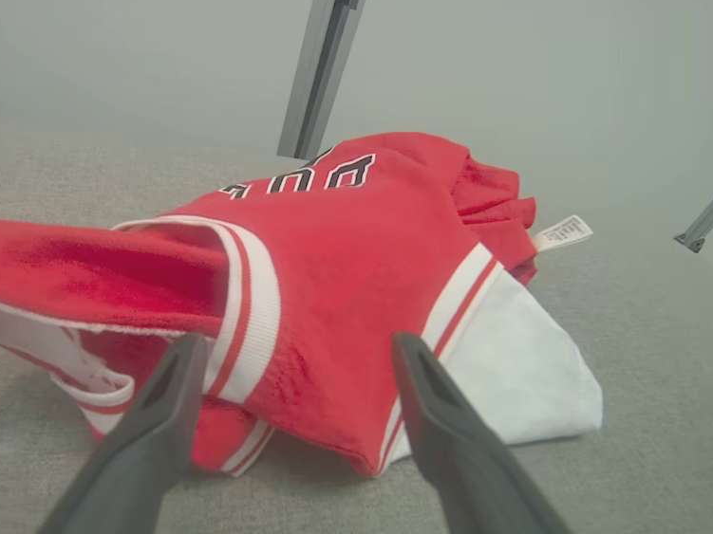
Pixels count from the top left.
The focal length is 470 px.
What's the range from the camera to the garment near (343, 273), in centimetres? 17.2 centimetres
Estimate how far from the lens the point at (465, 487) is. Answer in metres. 0.069 metres
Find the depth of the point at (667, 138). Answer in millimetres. 957 millimetres
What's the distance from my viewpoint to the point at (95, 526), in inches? 2.2 inches
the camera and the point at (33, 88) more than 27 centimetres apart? yes
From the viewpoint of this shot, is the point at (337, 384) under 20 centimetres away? yes
